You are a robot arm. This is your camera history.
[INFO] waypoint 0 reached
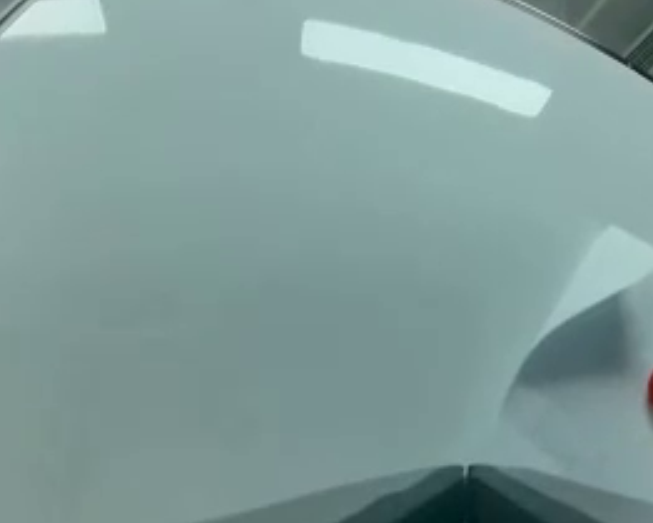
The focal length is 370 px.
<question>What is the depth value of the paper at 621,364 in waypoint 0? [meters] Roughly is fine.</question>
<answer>0.16</answer>
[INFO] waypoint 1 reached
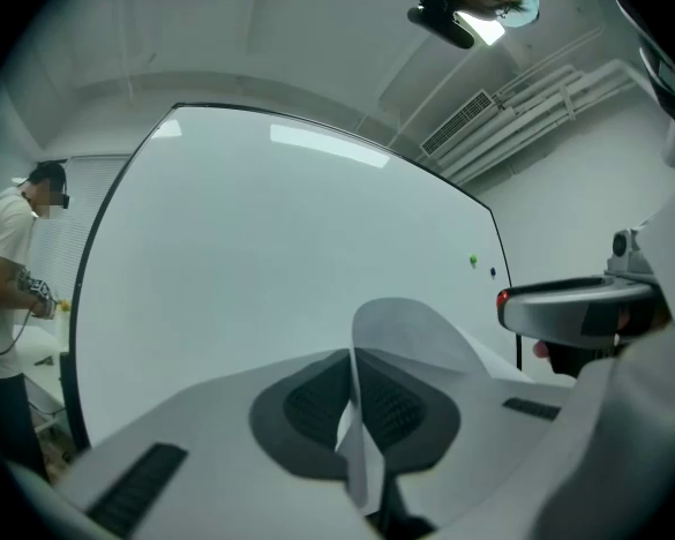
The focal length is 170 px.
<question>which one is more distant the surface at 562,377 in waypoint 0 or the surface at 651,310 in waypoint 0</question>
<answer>surface at 651,310 in waypoint 0</answer>
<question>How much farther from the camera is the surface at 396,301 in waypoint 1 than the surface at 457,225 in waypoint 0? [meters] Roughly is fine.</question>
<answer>0.10</answer>
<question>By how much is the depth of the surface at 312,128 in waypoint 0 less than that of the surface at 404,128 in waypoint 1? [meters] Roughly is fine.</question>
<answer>1.31</answer>
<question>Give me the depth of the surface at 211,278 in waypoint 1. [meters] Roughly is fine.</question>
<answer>0.20</answer>
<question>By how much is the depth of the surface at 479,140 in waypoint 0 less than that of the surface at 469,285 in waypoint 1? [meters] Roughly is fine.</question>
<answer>0.16</answer>
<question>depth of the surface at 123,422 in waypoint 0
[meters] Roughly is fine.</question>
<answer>0.13</answer>
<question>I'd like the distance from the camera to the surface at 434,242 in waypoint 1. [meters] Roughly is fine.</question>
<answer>0.37</answer>
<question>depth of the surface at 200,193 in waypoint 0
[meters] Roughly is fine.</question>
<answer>0.18</answer>
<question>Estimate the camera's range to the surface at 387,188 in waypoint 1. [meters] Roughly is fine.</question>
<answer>0.36</answer>
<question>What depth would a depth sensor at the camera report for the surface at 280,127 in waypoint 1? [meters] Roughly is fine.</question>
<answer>0.31</answer>
